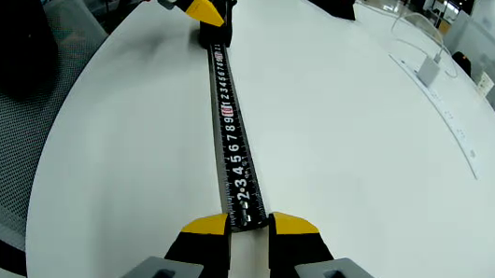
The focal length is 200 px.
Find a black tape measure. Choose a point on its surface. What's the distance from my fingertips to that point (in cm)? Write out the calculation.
Where the fingertips would meet: at (256, 206), depth ≈ 12.5 cm
Black tape measure: at (239, 182), depth ≈ 12.8 cm
Ahead = object depth - fingertip depth = 12.8 - 12.5 = 0.3 cm
Right of the fingertips ≈ -1.1 cm
Down from the fingertips ≈ -1.8 cm
Total distance = sqrt(ahead^2 + right^2 + down^2) = sqrt(0.3^2 + (-1.1)^2 + (-1.8)^2) = 2.1 cm
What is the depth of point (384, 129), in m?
0.189
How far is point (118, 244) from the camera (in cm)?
9.9
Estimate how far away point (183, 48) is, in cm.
27.2
